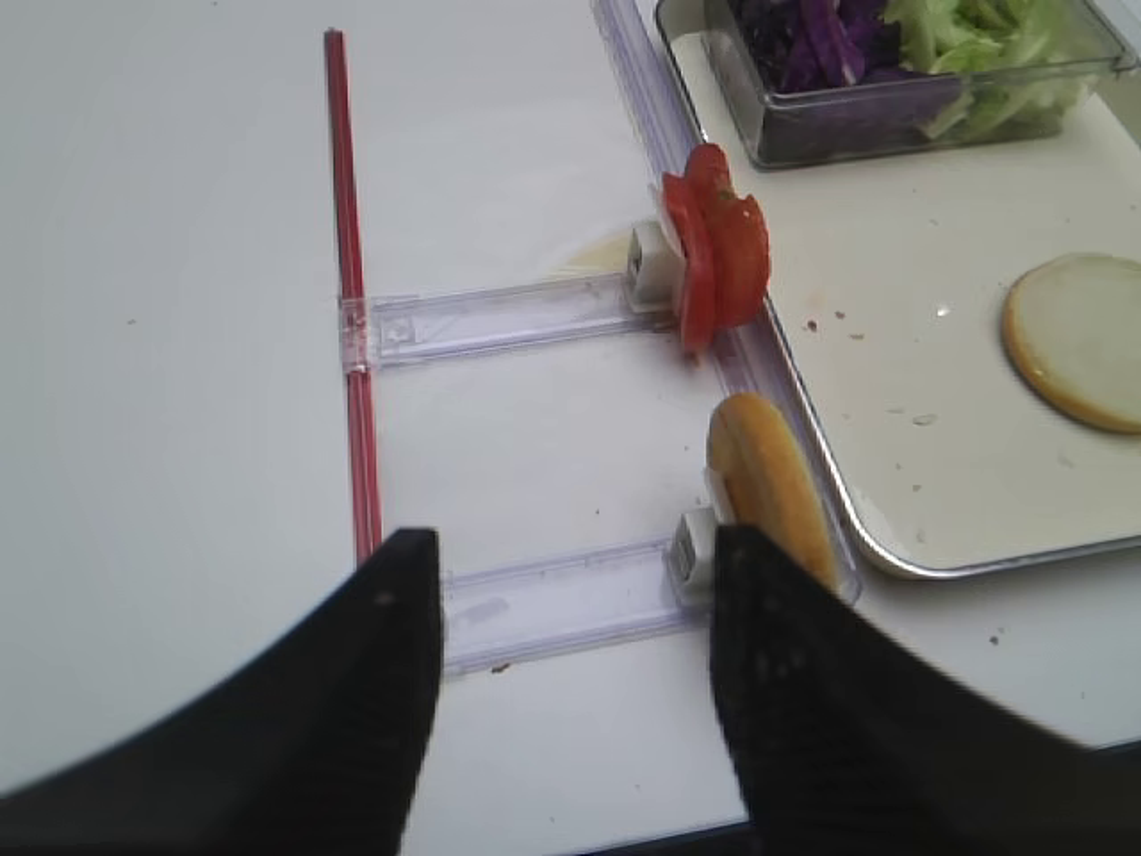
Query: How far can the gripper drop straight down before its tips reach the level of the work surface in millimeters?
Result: approximately 210 mm
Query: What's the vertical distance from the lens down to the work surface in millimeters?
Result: approximately 327 mm
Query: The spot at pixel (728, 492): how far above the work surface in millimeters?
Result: approximately 49 mm
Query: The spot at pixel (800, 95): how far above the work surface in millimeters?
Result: approximately 42 mm
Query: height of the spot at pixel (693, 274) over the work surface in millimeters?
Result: approximately 52 mm
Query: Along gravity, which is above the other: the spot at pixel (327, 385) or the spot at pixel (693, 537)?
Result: the spot at pixel (693, 537)
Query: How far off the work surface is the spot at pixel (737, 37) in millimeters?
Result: approximately 37 mm
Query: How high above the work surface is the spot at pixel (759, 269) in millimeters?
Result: approximately 59 mm
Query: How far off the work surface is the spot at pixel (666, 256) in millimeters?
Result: approximately 42 mm
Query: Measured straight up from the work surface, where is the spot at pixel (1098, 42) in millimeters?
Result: approximately 46 mm
